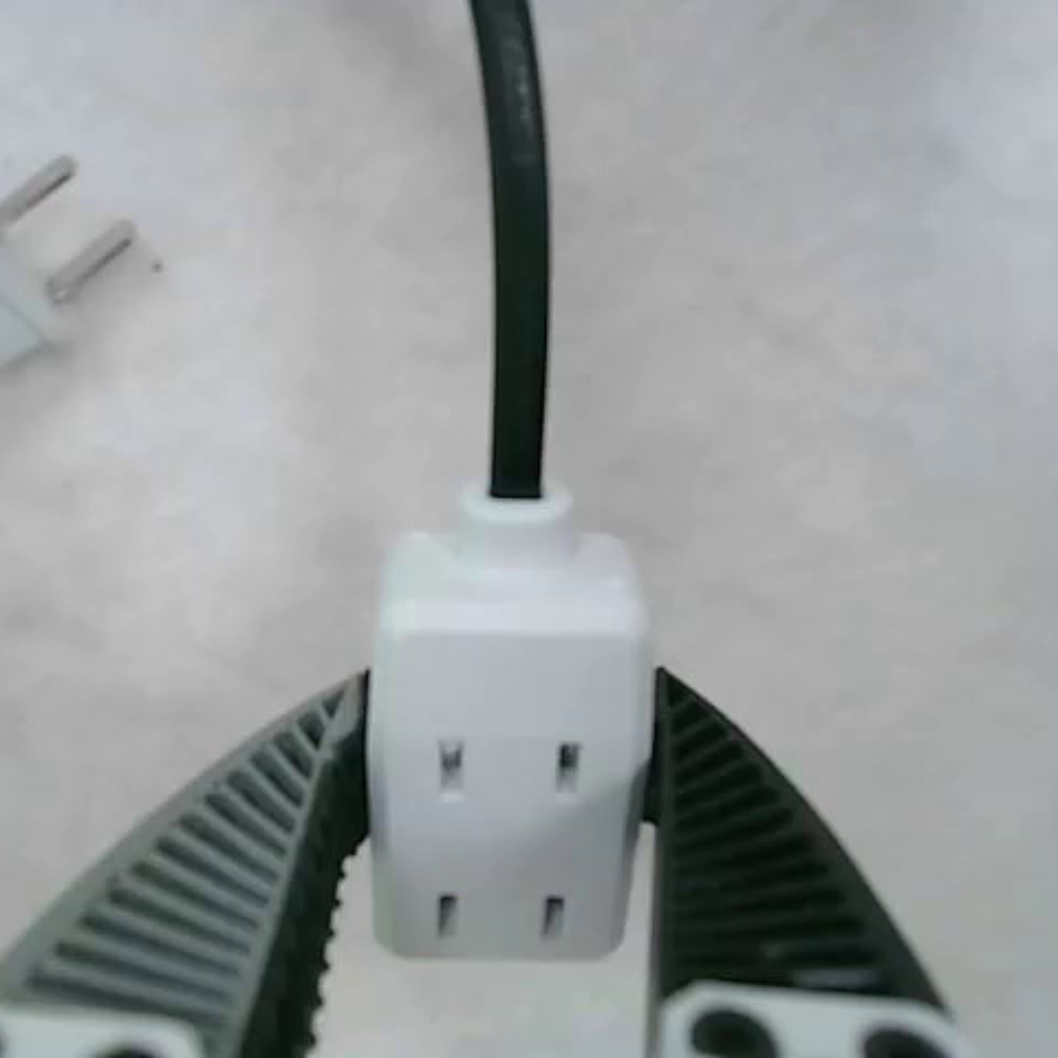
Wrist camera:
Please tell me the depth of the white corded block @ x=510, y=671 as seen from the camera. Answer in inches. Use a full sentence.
The depth of the white corded block @ x=510, y=671 is 4.2 inches.
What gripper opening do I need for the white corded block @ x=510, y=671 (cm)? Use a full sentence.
Width-wise, the white corded block @ x=510, y=671 comes in at 3.1 centimetres.
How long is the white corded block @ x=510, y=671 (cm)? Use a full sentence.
The estimate for the length of the white corded block @ x=510, y=671 is 5.4 centimetres.
